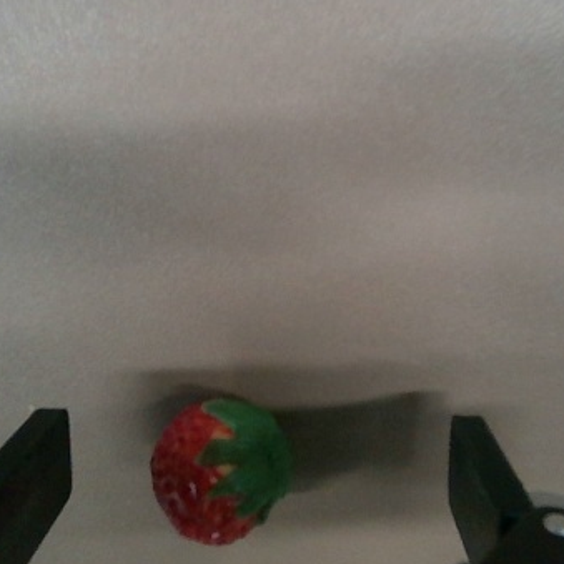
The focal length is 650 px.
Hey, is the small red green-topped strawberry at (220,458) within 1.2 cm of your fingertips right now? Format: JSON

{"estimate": false}

